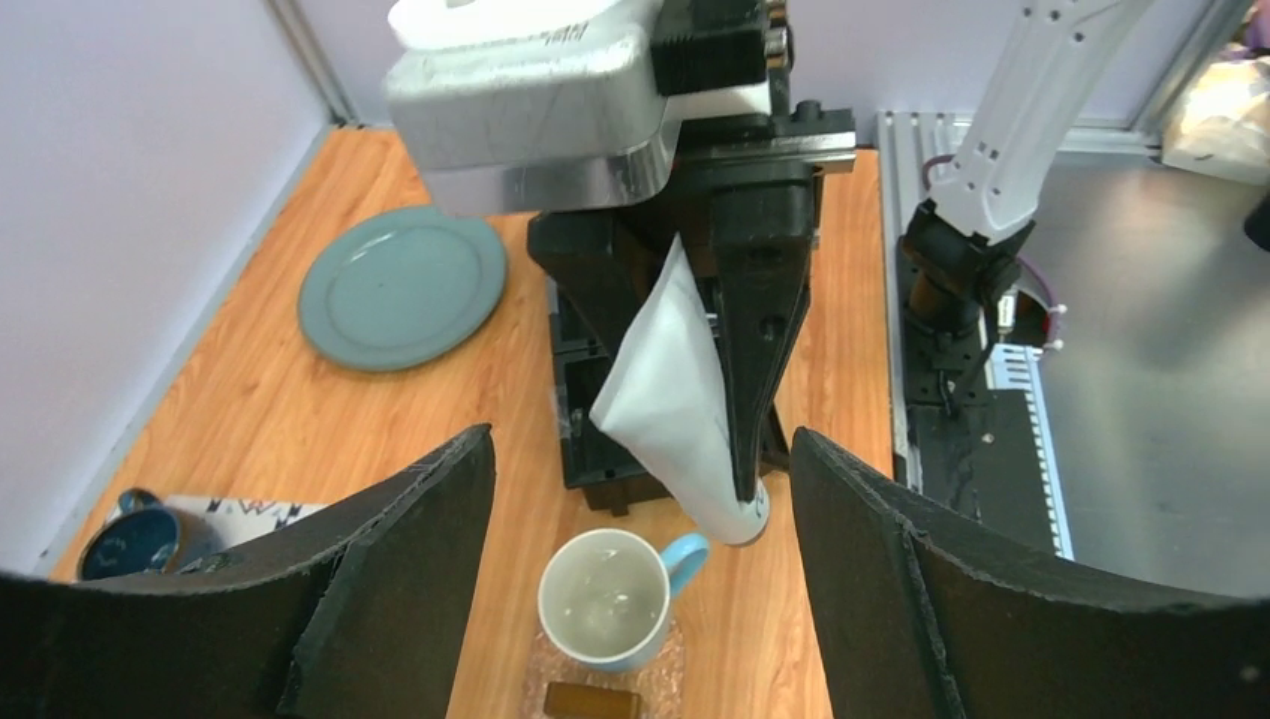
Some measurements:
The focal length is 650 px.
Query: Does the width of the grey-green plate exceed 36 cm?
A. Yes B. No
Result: B.
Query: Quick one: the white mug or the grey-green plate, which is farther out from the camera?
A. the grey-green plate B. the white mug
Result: A.
